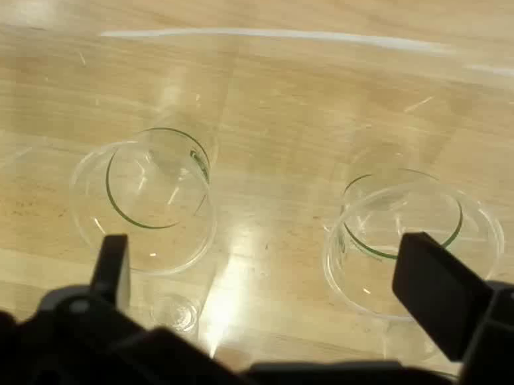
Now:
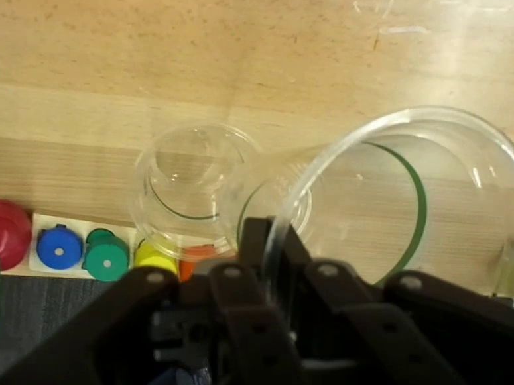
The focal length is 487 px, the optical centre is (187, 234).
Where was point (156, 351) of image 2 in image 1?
on the gripper
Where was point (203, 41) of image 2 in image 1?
[183, 240]
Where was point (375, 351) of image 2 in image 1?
on the gripper
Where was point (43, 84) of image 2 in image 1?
[59, 256]
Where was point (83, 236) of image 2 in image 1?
hidden
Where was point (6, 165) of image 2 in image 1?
[37, 302]
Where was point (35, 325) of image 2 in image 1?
hidden
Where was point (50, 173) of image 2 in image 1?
hidden
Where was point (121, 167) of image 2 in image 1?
hidden
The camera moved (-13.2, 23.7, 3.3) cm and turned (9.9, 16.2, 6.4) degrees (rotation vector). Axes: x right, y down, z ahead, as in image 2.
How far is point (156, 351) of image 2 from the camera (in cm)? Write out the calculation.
Match in image 1: it moves with the camera, so can't triangulate
Estimated depth ≈ 11.9 cm
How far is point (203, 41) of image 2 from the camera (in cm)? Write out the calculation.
Match in image 1: (183, 240)
Lens distortion: small
Without the rotation = (183, 240) rotated by (-9.9, -16.2, -6.4) degrees = (45, 336)
Shift in y = 336 − 41 = 295 px
Pixels from centre = 336 − 234 = 102 px
Depth = (focal length × move down − pixels from centre × move ahead) ÷ shift = (487 × 23.7 − 102 × 3.3) ÷ 295 = (11541.9 − 336.6) ÷ 295 = 11205.3 ÷ 295 = 38.0 cm
